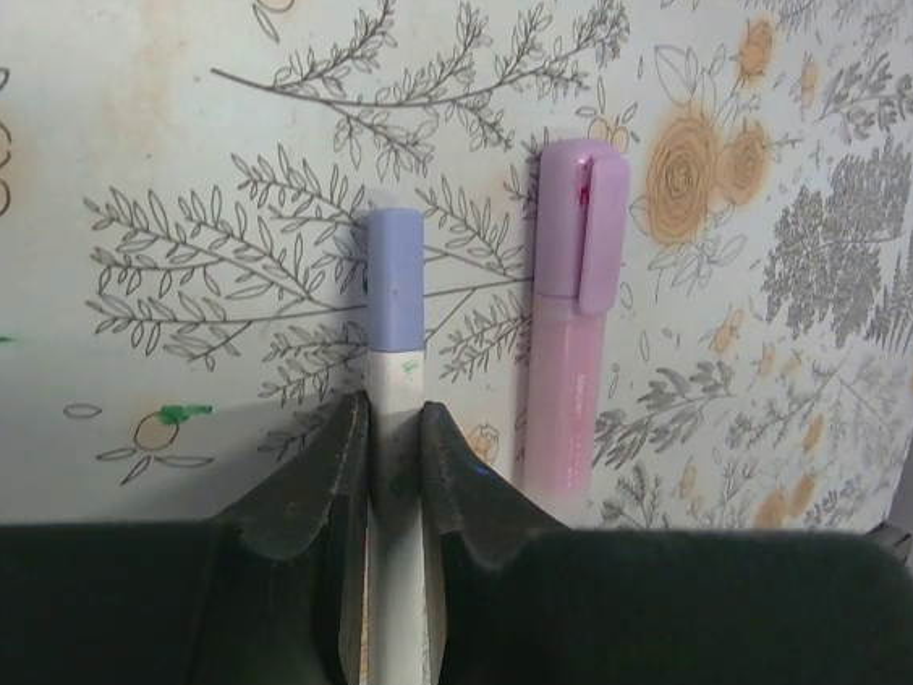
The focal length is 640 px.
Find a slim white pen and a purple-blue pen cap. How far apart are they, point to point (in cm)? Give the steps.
Slim white pen: at (397, 229), depth ≈ 13.5 cm
Purple-blue pen cap: at (583, 175), depth ≈ 15.8 cm
Offset in the image plane ≈ 5.0 cm
Depth offset = 15.8 - 13.5 = 2.3 cm
Total distance = √(offset in the image plane² + depth offset²) = √(5.0² + 2.3²) = 5.5 cm
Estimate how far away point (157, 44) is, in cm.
10.8
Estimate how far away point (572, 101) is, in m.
0.17
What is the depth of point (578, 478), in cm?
19.2
